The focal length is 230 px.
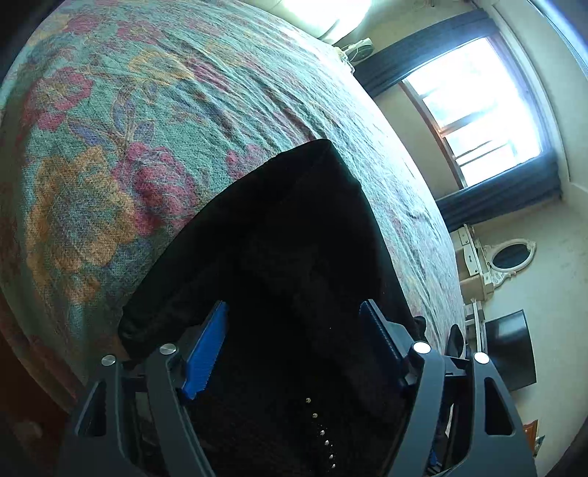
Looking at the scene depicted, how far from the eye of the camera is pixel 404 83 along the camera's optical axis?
86.73 inches

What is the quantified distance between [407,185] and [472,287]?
6.359 feet

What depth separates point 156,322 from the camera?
102 mm

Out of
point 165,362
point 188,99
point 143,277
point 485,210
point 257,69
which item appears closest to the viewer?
point 165,362

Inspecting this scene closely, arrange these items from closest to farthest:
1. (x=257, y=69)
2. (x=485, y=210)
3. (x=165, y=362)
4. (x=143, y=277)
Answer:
(x=165, y=362) → (x=143, y=277) → (x=257, y=69) → (x=485, y=210)

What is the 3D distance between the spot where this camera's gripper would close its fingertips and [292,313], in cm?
5.0

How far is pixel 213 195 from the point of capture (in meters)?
0.162

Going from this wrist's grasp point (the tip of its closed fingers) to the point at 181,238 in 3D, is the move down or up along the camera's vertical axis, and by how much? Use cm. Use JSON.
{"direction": "up", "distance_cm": 3.7}

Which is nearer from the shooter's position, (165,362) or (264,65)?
(165,362)

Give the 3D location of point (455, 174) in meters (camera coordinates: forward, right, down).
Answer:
(2.515, 2.329, -0.981)

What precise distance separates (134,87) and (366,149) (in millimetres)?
551

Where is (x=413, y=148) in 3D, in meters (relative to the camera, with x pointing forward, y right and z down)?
(2.640, 1.678, -1.336)

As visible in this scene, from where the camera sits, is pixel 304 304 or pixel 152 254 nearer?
pixel 152 254

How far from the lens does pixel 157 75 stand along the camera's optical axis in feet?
0.480

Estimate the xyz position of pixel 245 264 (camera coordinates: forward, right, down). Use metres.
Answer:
(0.161, -0.036, 0.016)

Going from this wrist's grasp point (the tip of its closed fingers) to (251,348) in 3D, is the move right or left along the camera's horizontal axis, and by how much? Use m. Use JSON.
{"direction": "left", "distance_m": 0.031}

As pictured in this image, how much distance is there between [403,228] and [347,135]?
0.268 m

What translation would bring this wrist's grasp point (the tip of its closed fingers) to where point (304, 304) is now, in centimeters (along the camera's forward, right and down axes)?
(4.5, 0.8, 1.5)

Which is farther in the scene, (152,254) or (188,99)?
(188,99)

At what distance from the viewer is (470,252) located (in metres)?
2.078

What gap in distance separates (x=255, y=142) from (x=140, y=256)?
170 millimetres

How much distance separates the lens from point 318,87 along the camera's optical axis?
49.1 cm

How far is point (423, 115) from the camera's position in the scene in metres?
2.342

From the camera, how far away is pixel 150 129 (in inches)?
5.24

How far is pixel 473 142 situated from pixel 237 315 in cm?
369.4

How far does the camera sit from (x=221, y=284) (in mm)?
145

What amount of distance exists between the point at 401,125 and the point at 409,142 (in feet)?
0.888
